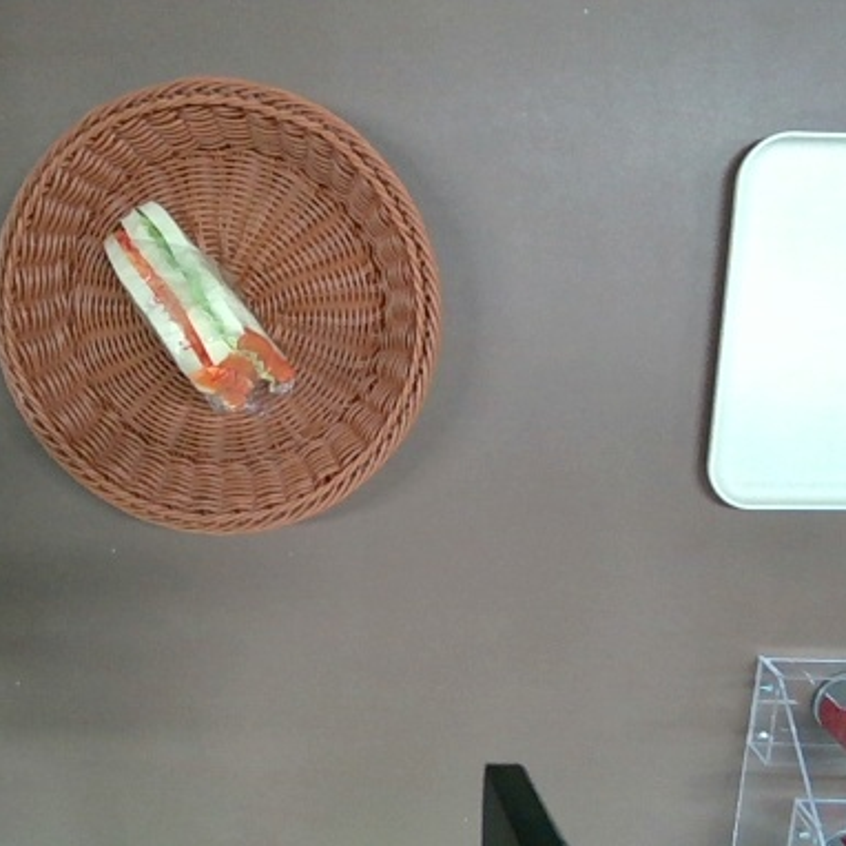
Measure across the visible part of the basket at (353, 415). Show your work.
Physical size ≈ 29.3 cm
Opposite edges: (215, 78), (215, 532)
Apparent size = 532 - 78 = 454 px
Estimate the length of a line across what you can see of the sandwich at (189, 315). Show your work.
Physical size ≈ 5.1 cm
Opposite edges: (160, 337), (230, 286)
Apparent size = √((230 - 160)² + (337 - 286)²) = 87 px
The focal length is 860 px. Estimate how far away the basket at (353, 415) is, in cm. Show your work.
Depth = focal length · physical size / apparent size = 860 · 29.3 / 454 = 55.5 cm
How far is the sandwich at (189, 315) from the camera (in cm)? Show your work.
Depth = focal length · physical size / apparent size = 860 · 5.1 / 87 = 50.4 cm
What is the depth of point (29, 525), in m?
0.648
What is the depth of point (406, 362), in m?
0.573
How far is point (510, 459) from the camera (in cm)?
63.4
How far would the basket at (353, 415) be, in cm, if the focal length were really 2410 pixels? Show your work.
Depth = focal length · physical size / apparent size = 2410 · 29.3 / 454 = 155.5 cm
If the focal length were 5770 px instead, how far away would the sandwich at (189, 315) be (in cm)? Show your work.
Depth = focal length · physical size / apparent size = 5770 · 5.1 / 87 = 338.2 cm
